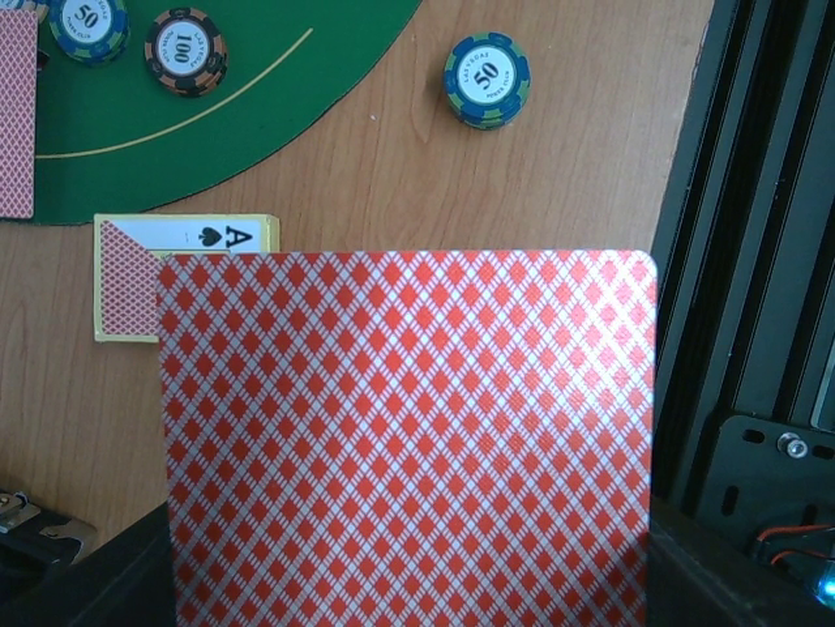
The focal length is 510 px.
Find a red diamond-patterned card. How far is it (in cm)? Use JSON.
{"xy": [407, 434], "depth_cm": 6.4}
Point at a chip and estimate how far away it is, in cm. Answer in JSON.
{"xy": [488, 71], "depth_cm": 23.8}
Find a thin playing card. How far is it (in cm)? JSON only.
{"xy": [24, 55], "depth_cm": 25.7}
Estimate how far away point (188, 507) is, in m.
0.06
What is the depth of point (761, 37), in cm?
25.5
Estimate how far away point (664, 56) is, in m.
0.25
